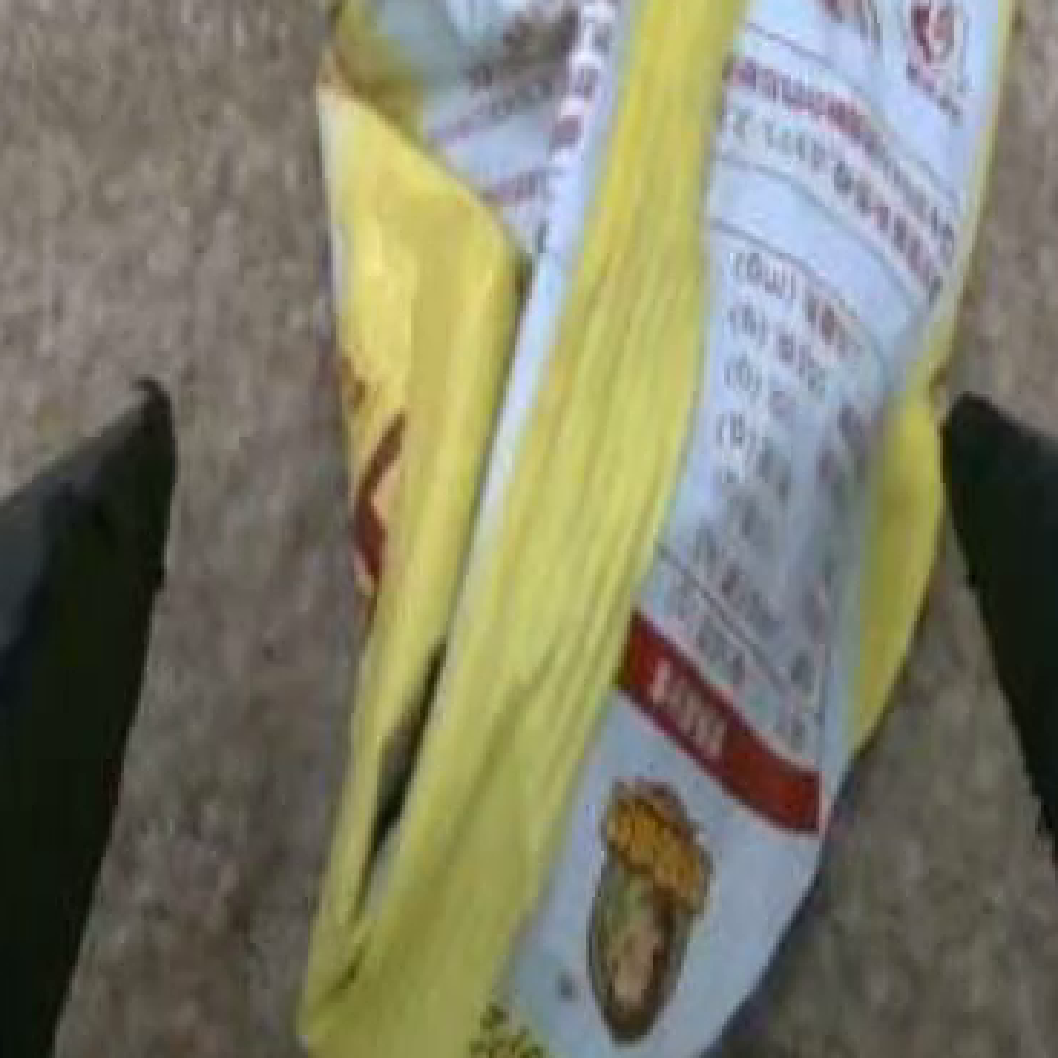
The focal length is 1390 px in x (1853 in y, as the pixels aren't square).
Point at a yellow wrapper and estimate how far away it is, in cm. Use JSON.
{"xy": [631, 533], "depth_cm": 10.4}
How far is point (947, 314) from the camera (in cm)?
13.4
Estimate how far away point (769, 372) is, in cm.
11.3
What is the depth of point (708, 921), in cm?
11.1
